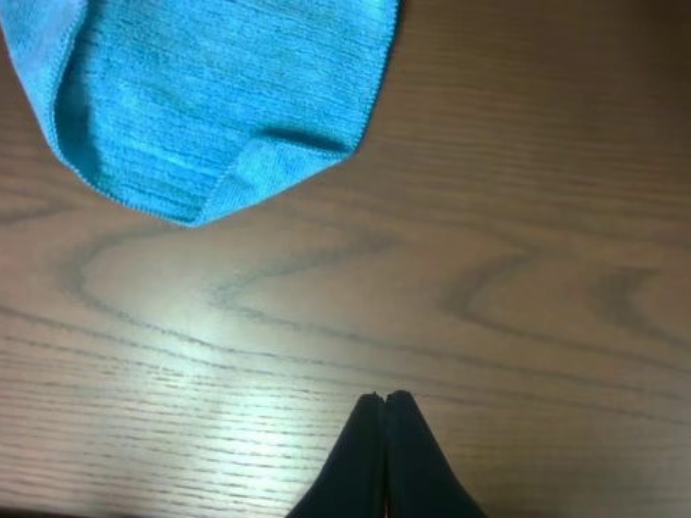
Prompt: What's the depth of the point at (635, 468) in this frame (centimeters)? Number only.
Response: 28.7

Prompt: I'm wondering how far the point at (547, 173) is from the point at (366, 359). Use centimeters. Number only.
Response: 15.6

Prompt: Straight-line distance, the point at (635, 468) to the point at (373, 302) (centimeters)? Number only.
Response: 20.1

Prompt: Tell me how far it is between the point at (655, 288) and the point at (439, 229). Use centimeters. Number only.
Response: 13.8

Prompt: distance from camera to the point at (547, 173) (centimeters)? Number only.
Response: 26.7

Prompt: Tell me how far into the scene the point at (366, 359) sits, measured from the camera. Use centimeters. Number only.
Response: 29.0

